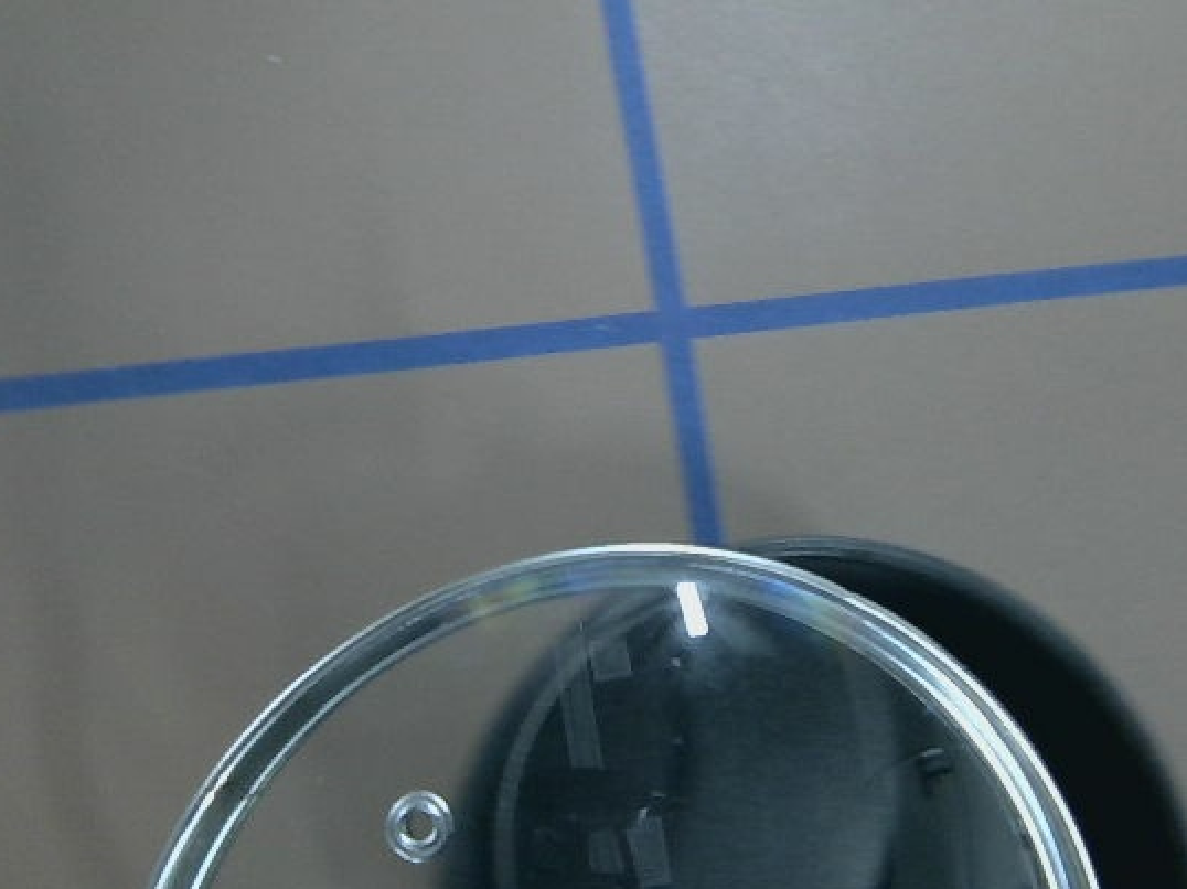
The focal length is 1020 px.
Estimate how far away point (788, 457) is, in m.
0.32
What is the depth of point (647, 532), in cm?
31.6
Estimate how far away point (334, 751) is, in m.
0.28
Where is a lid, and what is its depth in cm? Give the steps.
Position in the image: (605, 775)
Edge pixels: (212, 775), (1044, 775)
Apparent span = 1044 − 212 = 832 px
Real span ≈ 17.3 cm
Distance from the camera = focal length × real span / apparent span = 1020 × 17.3 / 832 = 21.2 cm
